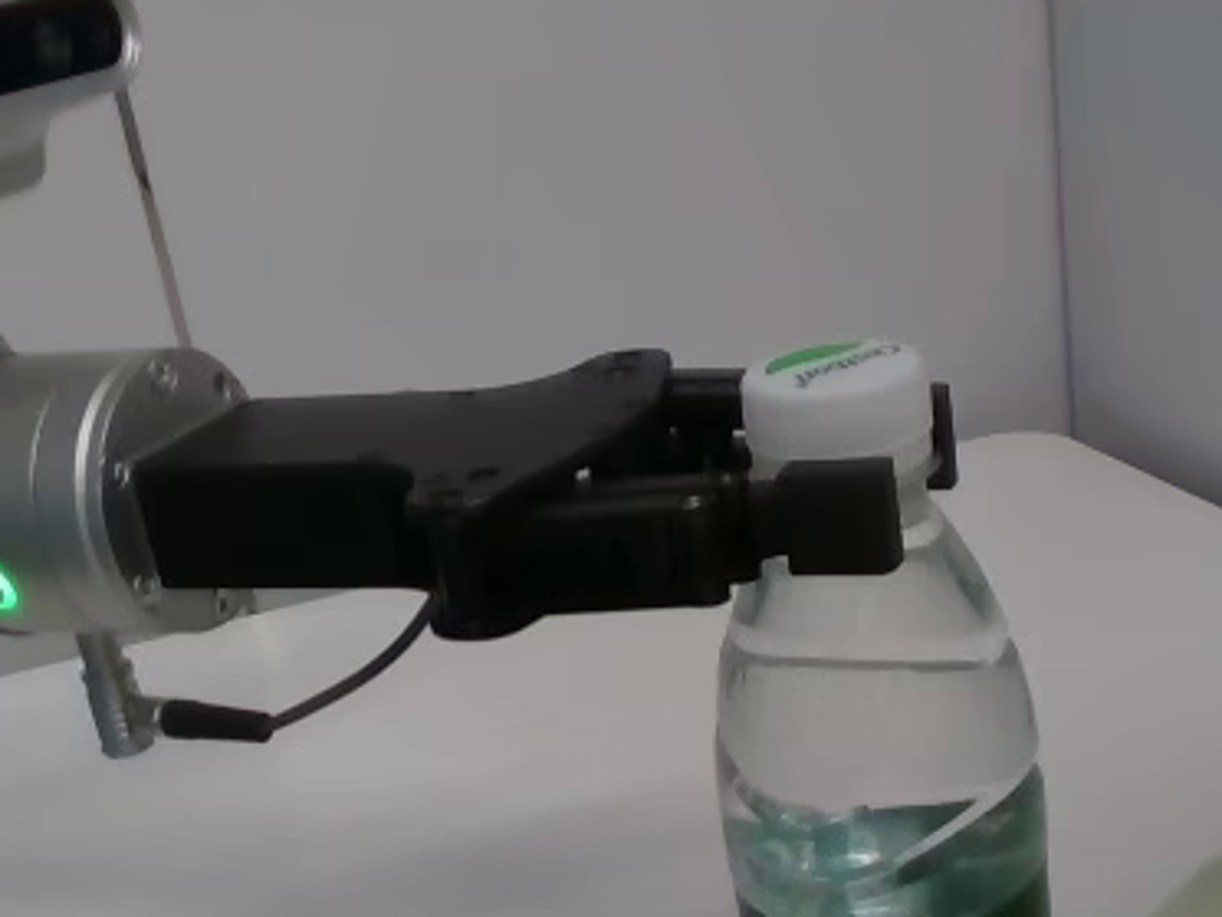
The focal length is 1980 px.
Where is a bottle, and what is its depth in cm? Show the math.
Pixel: (882, 787)
Opposite edges: (728, 830), (1041, 795)
Apparent span = √((1041 - 728)² + (830 - 795)²) = 315 px
Actual span ≈ 5.9 cm
Depth = focal length × actual span / apparent span = 1980 × 5.9 / 315 = 37.1 cm
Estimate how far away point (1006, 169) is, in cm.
84.3
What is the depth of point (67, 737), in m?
0.70
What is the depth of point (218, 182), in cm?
73.8
